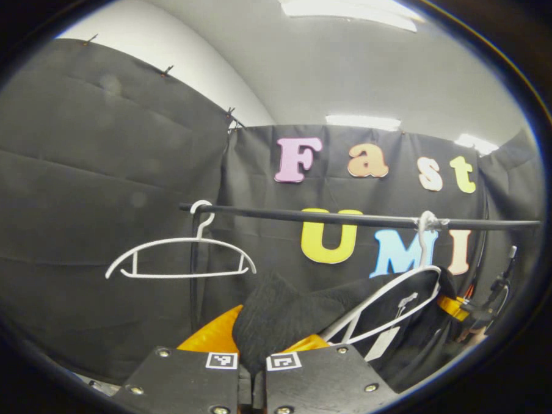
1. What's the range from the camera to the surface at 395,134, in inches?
That's 42.6in.
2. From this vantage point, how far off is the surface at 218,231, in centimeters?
Around 114.9cm.
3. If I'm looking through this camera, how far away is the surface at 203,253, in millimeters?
Around 1078mm.
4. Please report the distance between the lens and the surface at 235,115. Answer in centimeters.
About 147.2cm.
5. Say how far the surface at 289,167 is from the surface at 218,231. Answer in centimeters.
Close to 63.5cm.
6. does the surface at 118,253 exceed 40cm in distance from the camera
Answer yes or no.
Yes
